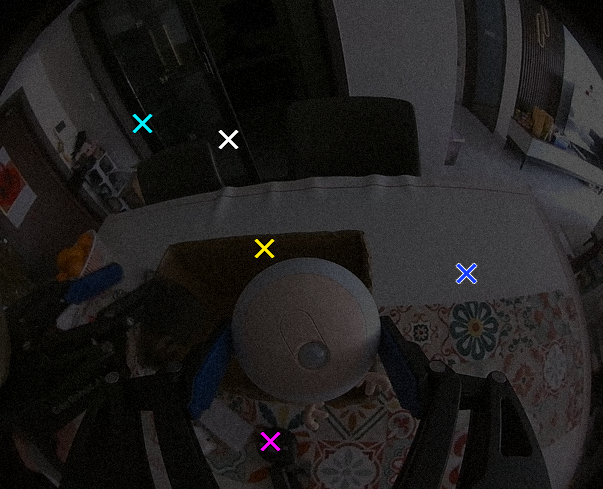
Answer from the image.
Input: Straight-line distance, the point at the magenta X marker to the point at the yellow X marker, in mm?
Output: 242 mm
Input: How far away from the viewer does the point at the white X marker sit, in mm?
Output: 1447 mm
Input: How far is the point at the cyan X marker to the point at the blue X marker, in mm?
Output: 2020 mm
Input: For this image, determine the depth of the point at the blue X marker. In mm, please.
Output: 315 mm
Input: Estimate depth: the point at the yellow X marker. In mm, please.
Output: 243 mm
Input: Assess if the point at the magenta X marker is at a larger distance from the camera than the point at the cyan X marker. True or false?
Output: False
